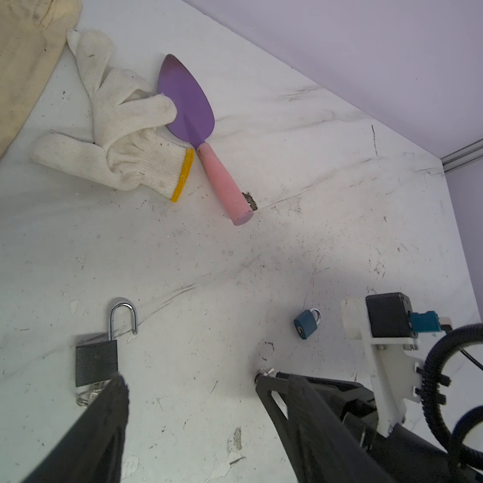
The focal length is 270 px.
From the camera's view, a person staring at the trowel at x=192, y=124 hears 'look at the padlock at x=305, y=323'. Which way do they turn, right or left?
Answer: right
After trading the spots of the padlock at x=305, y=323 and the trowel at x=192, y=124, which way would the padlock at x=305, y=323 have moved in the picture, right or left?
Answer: left
